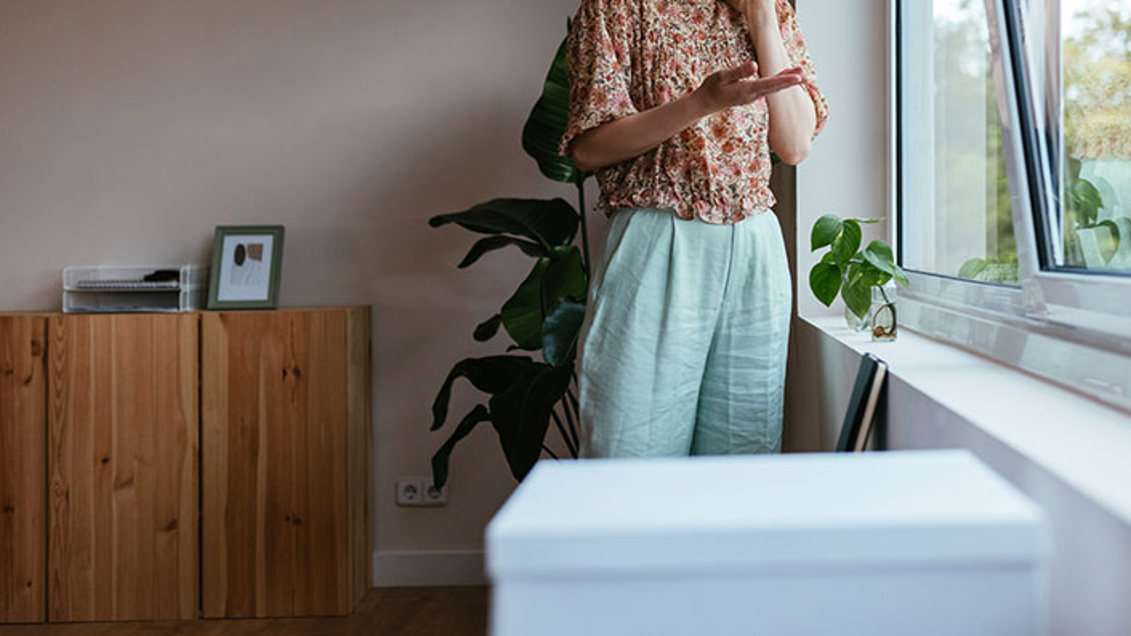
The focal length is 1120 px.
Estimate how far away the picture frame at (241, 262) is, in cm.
348.4
